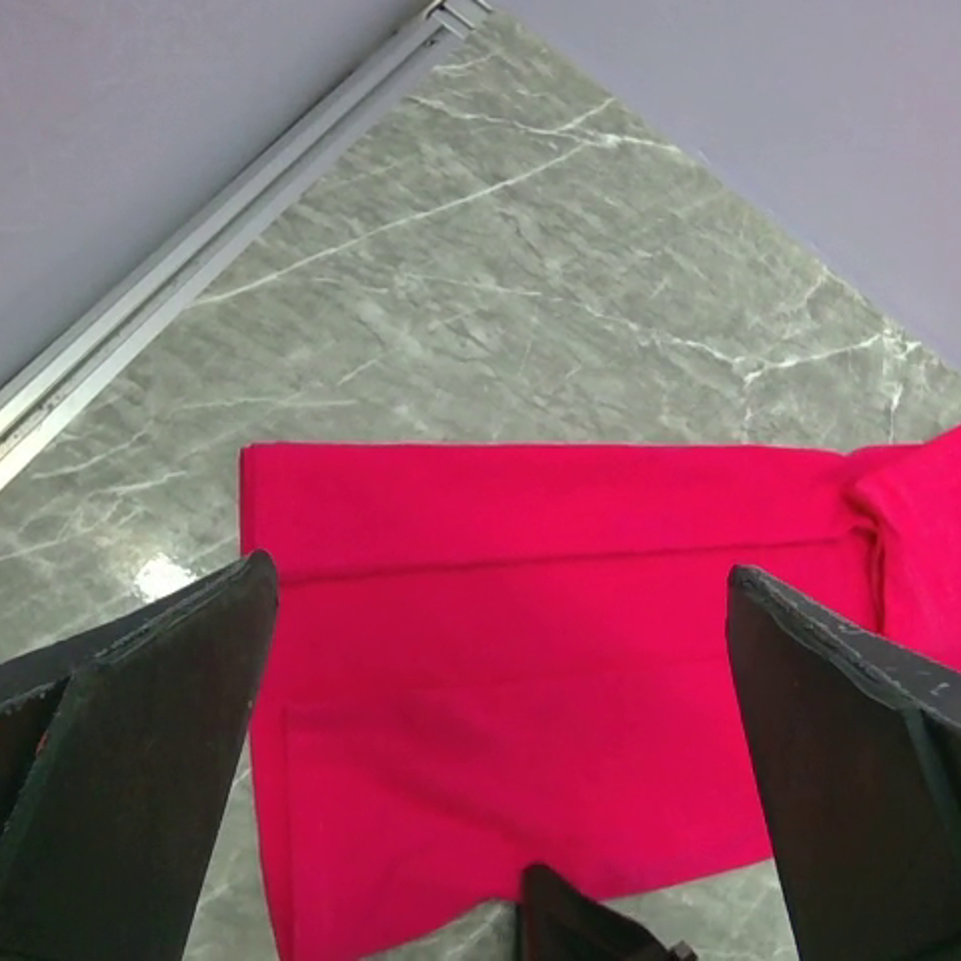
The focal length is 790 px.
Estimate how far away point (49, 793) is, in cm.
8.1
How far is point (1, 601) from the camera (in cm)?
36.1
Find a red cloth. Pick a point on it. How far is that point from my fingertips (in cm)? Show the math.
Where the fingertips would meet: pixel (498, 579), depth ≈ 14.9 cm
Red cloth: pixel (499, 685), depth ≈ 43.2 cm
Ahead = object depth − fingertip depth = 43.2 − 14.9 = 28.3 cm
Right of the fingertips ≈ -1.1 cm
Down from the fingertips ≈ 9.2 cm
Straight-line distance = √(ahead² + right² + down²) = √(28.3² + (-1.1)² + 9.2²) = 29.8 cm
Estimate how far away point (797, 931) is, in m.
0.11
